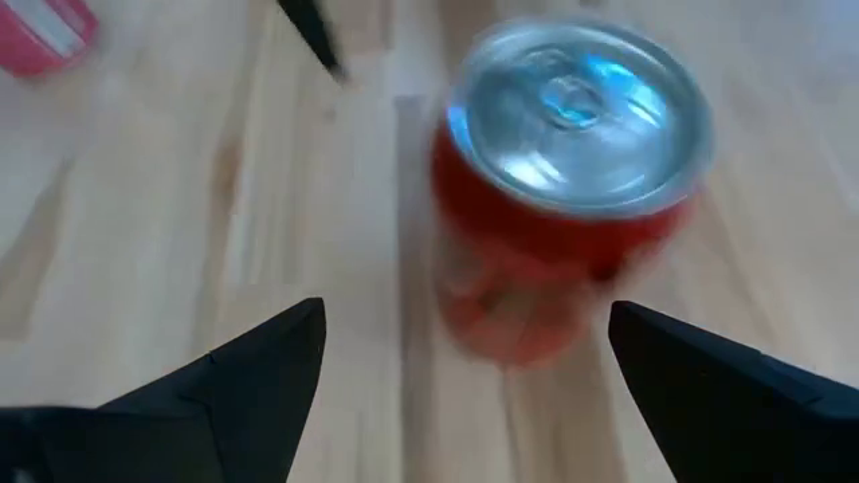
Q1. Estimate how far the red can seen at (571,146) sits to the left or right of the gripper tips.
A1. right: 1.7 centimetres

